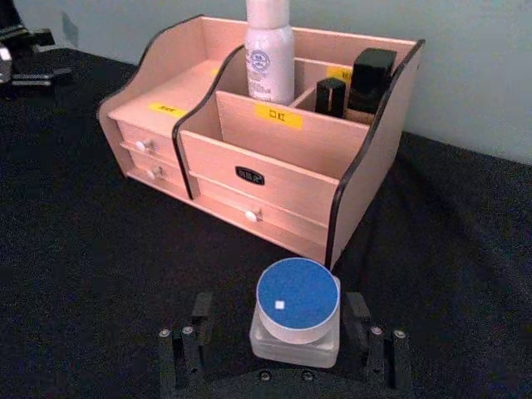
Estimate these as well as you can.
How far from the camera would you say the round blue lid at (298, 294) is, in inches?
Roughly 8.3 inches.

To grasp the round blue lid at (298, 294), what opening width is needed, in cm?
Roughly 5.3 centimetres.

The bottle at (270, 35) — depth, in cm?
Roughly 27.0 centimetres.

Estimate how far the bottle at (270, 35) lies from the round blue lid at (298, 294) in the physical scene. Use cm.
Roughly 20.7 centimetres.

